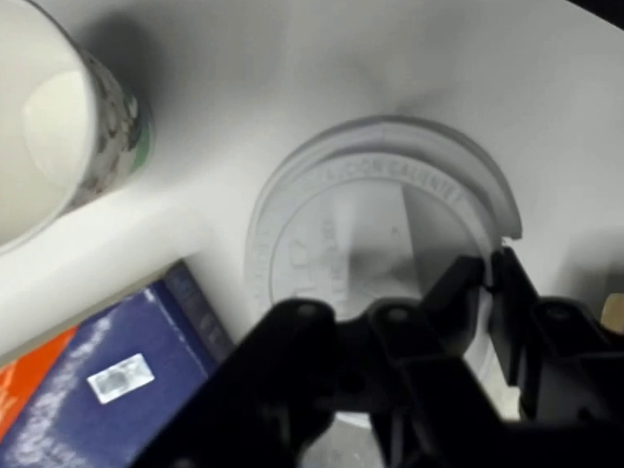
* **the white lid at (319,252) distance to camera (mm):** 188
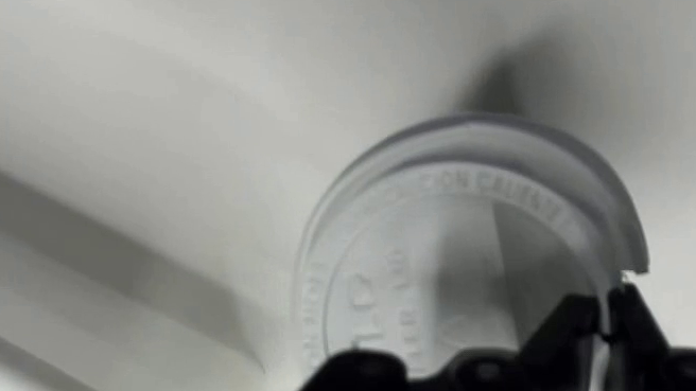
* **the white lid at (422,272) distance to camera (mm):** 193
